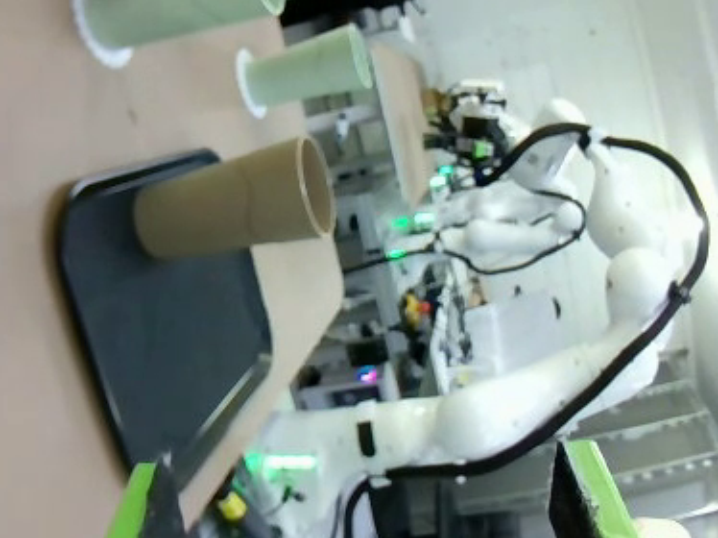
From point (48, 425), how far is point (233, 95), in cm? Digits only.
55.0
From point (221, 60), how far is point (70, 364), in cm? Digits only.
50.8
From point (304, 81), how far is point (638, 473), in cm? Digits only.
421.8
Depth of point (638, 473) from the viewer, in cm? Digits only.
428.3
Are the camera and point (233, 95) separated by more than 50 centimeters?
yes
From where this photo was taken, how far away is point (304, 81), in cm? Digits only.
88.8
